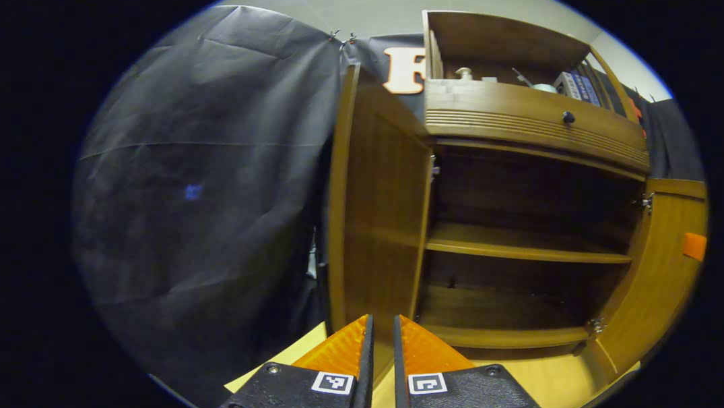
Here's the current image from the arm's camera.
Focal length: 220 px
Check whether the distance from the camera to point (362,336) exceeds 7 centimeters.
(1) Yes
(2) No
(1) Yes
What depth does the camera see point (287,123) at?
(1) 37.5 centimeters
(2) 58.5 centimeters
(2) 58.5 centimeters
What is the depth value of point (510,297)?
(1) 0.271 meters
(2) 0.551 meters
(2) 0.551 meters
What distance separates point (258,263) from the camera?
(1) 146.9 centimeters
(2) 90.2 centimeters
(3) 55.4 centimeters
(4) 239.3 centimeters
(3) 55.4 centimeters
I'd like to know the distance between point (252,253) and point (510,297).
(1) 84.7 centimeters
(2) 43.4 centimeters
(1) 84.7 centimeters
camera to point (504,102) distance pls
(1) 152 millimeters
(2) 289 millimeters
(2) 289 millimeters
